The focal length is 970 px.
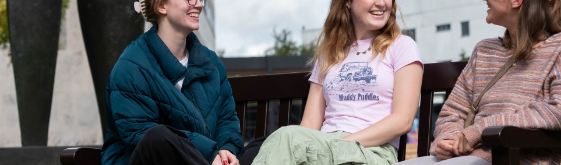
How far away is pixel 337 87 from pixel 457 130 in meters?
0.64

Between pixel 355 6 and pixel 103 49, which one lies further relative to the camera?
pixel 103 49

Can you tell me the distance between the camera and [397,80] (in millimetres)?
4213

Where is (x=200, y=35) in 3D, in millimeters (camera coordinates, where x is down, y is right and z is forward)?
(-2226, -3785, 46138)

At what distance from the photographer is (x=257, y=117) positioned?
16.9 ft

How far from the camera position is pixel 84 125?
2699 centimetres

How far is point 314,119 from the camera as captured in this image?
14.8 feet

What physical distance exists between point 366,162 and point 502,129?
80 centimetres

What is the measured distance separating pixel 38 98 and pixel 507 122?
24.6 ft

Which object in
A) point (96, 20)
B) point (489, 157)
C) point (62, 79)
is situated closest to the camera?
point (489, 157)

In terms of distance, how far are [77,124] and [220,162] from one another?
23609 millimetres

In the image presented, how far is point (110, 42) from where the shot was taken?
33.1 feet

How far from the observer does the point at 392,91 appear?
427 centimetres

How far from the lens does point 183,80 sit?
164 inches

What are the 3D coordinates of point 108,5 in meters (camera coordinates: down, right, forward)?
(-0.79, -1.76, 10.06)

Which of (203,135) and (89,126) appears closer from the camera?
(203,135)

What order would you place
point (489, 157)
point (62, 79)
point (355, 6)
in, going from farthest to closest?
1. point (62, 79)
2. point (355, 6)
3. point (489, 157)

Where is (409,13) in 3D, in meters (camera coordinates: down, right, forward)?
(-5.29, 9.82, 74.01)

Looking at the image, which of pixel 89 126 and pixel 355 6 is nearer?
pixel 355 6

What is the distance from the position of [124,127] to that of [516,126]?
1.56 m

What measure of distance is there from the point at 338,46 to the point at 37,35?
20.8ft

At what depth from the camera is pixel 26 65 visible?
10.2 meters

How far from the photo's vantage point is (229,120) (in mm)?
4325
